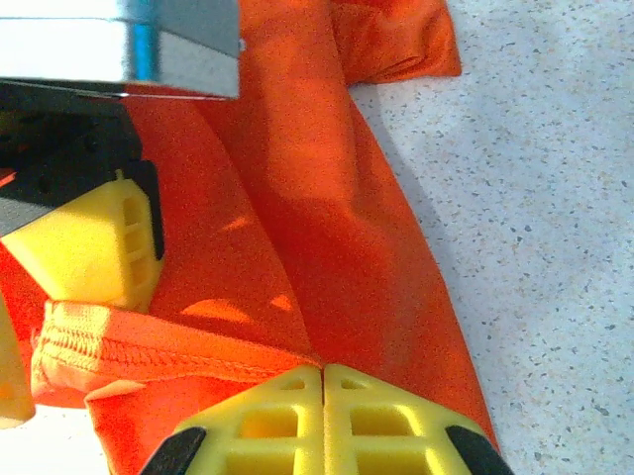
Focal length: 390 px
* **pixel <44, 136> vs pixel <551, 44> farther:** pixel <551, 44>
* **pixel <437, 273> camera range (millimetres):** 230
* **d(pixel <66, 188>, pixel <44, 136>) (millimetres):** 18
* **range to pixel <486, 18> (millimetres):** 284
